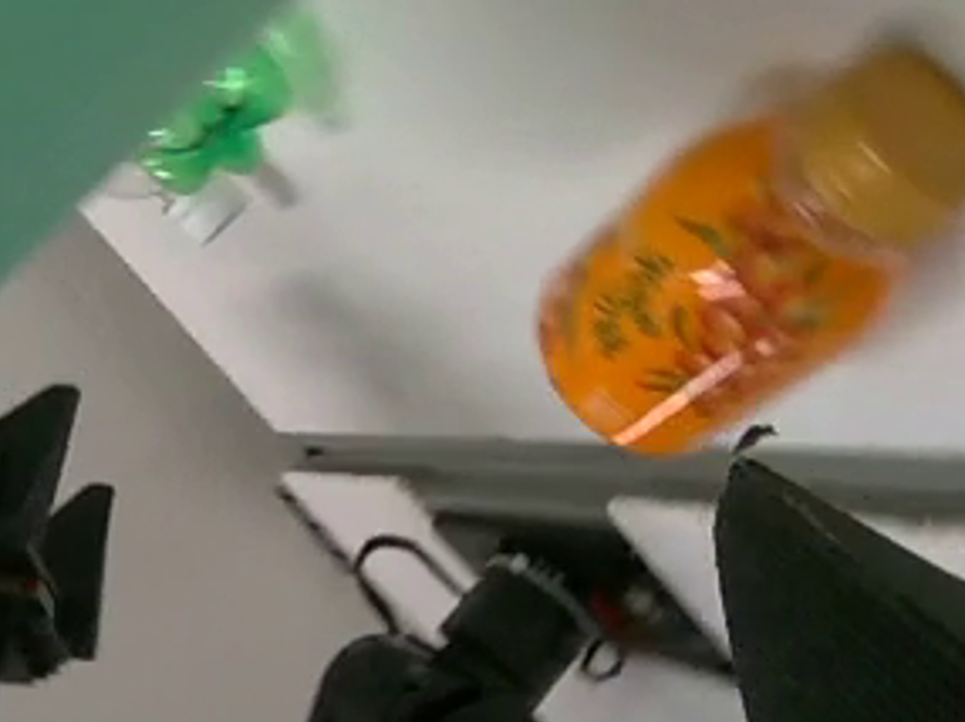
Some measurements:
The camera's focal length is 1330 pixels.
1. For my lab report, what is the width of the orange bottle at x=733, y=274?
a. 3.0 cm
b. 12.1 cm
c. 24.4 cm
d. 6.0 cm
d. 6.0 cm
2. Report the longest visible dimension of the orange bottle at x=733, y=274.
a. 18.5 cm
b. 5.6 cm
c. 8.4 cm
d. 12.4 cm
d. 12.4 cm
